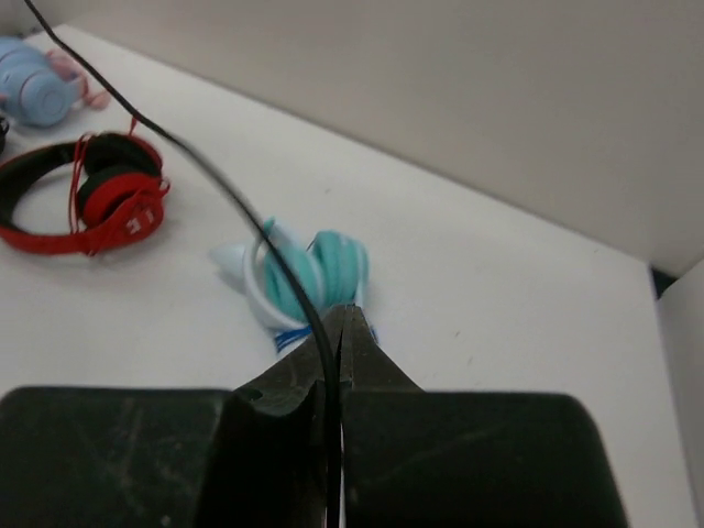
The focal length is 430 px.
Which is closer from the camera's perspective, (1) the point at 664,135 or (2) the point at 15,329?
(2) the point at 15,329

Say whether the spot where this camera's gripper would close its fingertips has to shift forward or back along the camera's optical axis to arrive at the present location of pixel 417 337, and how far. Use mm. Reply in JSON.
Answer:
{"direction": "forward", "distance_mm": 363}

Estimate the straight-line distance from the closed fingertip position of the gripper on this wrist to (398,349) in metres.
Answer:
0.359

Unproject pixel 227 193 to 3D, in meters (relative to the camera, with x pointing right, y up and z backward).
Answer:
(-0.183, 0.092, -0.587)

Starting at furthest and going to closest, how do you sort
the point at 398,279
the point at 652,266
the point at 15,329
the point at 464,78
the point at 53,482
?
the point at 652,266 → the point at 464,78 → the point at 398,279 → the point at 15,329 → the point at 53,482

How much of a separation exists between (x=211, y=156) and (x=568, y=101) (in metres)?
0.505

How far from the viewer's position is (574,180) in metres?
0.656

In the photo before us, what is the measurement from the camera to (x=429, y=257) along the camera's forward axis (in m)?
0.601

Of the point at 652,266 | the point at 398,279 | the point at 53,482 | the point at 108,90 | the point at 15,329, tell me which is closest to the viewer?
the point at 53,482

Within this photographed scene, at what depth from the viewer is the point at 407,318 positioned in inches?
20.69

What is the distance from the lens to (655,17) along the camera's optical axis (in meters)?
0.485

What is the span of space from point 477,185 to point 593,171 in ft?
0.564

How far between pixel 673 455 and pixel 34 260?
0.745m

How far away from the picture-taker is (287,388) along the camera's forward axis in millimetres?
78

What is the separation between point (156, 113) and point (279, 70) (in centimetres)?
20.3

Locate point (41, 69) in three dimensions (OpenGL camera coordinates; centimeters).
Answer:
(-41.3, 24.6, -55.1)

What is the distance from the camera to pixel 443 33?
1.878ft

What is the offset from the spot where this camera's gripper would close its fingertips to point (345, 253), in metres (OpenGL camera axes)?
(-0.011, 0.027, -0.318)

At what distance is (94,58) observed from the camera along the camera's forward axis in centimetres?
71.4

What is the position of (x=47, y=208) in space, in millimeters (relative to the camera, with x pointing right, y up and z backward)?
(-370, 62, -503)

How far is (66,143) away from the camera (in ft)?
1.703

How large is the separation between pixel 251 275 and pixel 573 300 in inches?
17.78

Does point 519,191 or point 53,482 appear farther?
point 519,191

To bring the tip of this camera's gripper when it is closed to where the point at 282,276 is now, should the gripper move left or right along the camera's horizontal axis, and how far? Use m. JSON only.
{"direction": "left", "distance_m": 0.074}

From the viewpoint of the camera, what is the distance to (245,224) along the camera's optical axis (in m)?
0.561

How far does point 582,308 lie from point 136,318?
57.0 centimetres

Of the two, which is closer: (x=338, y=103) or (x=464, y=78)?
(x=464, y=78)
